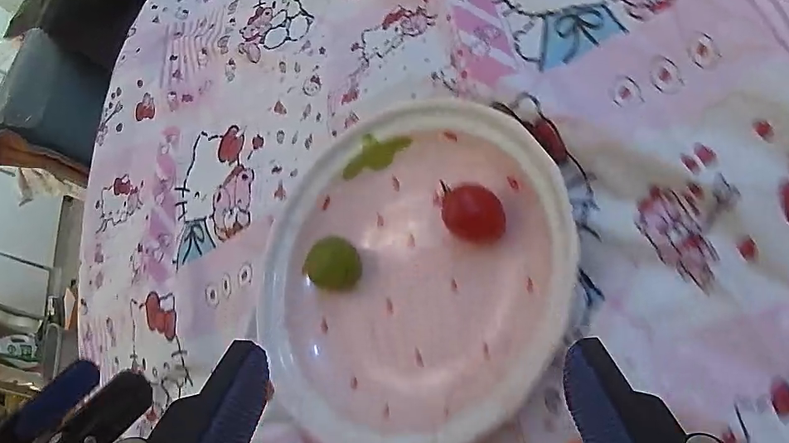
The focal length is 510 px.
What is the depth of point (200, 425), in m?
0.082
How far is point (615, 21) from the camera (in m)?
0.237
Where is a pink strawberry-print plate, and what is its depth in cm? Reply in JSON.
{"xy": [410, 365], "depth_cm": 26.7}
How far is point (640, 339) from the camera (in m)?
0.194
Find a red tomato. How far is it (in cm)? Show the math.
Position in the image: (470, 208)
Edges: (442, 213), (504, 213)
Span in pixels = 504 − 442 = 62 px
Real span ≈ 3.1 cm
Distance = focal length × real span ÷ span in pixels = 510 × 3.1 ÷ 62 = 25.5 cm
